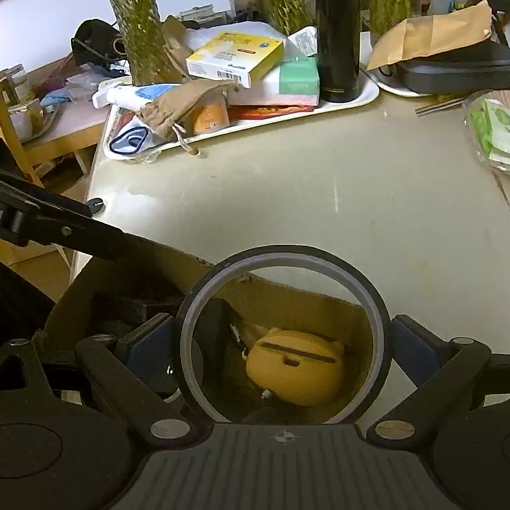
Viewed in portrait after a clockwise quarter-turn, does the black flask lie toward the bottom or top?
=> bottom
Measured horizontally, which is nearer the left border of the photo: the black flask or the cloth pouch?
=> the cloth pouch
